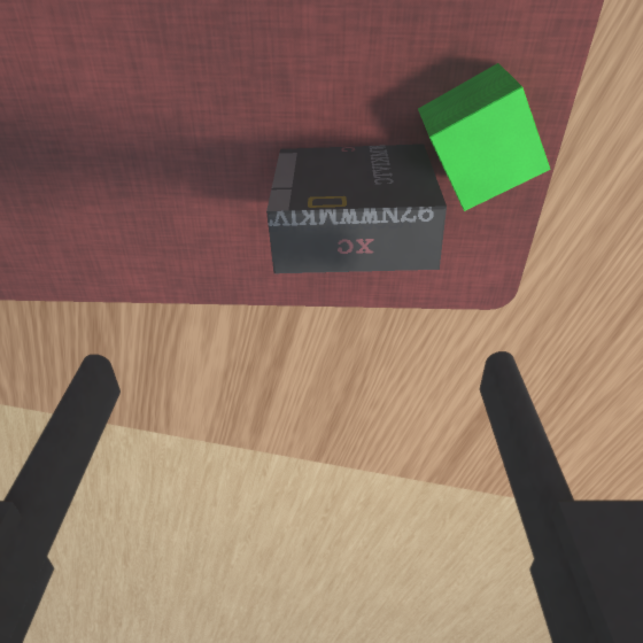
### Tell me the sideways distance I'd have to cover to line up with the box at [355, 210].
Right: 1.8 centimetres

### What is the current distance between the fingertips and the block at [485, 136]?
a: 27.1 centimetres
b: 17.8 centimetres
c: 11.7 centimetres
c: 11.7 centimetres

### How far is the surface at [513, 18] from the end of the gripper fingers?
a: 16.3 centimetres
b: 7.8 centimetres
a: 16.3 centimetres

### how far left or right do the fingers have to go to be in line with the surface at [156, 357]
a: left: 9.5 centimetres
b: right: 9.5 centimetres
a: left: 9.5 centimetres

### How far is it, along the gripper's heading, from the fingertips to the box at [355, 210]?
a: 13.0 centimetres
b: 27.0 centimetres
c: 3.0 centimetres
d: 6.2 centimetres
d: 6.2 centimetres

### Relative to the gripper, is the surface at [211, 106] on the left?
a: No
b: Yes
b: Yes

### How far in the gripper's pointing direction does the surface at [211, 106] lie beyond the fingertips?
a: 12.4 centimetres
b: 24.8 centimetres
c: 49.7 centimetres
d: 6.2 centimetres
a: 12.4 centimetres

